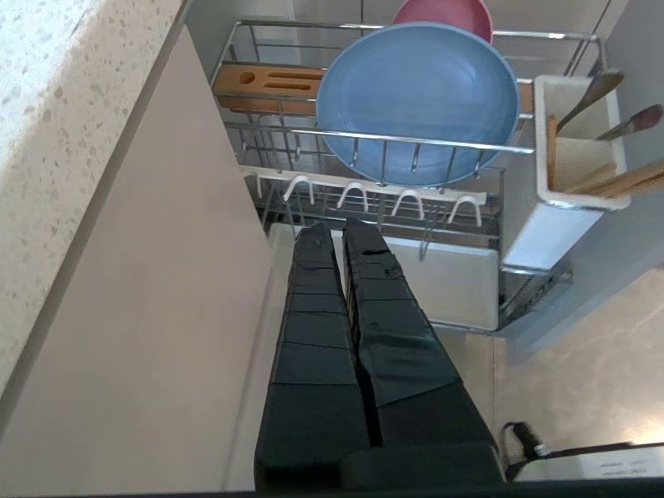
In camera coordinates, pixel (78,29) has a depth of 0.16 m.
Between pixel (16,126) and pixel (612,156), the distance is 0.48 m.
Pixel (141,253) has a depth from the camera of 0.24 m.
